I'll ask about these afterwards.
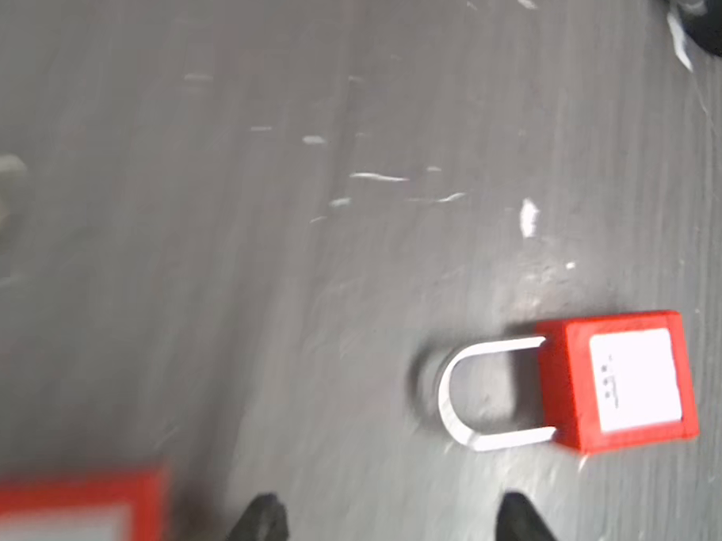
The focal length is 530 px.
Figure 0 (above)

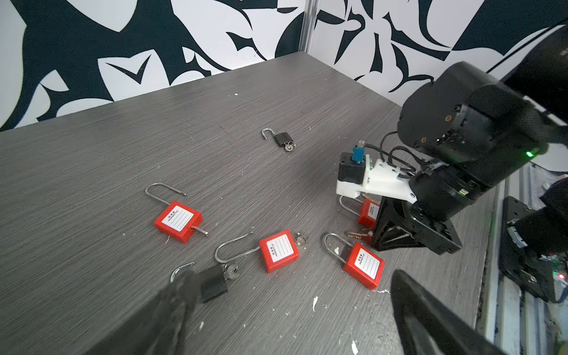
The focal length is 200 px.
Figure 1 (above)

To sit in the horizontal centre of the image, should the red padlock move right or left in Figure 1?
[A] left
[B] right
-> B
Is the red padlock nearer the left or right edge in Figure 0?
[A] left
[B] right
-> B
